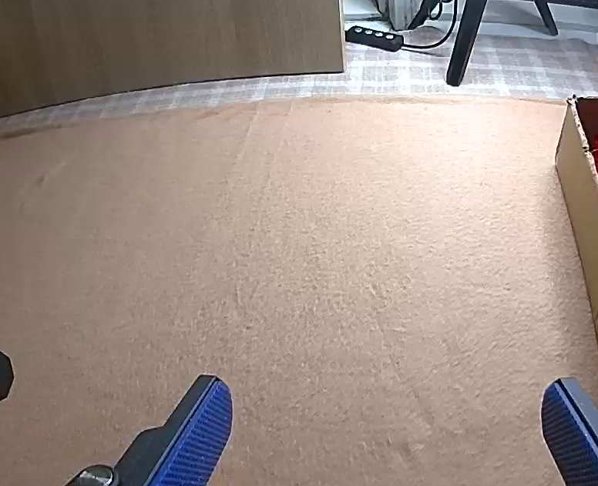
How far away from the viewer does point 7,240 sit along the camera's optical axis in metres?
0.41

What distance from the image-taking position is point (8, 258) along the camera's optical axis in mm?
389

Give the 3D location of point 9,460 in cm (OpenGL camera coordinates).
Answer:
(-21.0, -14.5, -26.3)

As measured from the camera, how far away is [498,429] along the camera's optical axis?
0.23 m

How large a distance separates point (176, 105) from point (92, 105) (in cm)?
13.6

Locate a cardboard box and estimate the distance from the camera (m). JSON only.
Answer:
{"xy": [590, 214], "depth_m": 0.254}

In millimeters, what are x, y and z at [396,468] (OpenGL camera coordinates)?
(47, -118, -225)

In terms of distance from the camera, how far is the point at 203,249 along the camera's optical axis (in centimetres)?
34.7

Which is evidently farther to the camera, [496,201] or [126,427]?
[496,201]

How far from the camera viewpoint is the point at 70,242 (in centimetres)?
38.4

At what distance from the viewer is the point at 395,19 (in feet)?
1.70

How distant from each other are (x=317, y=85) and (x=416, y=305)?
27.5cm

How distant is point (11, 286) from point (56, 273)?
2.12 inches

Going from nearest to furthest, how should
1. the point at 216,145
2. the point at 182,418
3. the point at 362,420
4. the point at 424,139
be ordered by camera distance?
the point at 182,418 < the point at 362,420 < the point at 424,139 < the point at 216,145

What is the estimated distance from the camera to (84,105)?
544 mm

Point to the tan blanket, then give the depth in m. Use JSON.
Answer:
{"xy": [344, 260], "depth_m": 0.317}

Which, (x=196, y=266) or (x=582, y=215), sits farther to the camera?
(x=196, y=266)

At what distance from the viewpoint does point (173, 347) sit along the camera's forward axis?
298 mm

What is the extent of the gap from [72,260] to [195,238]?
115 mm
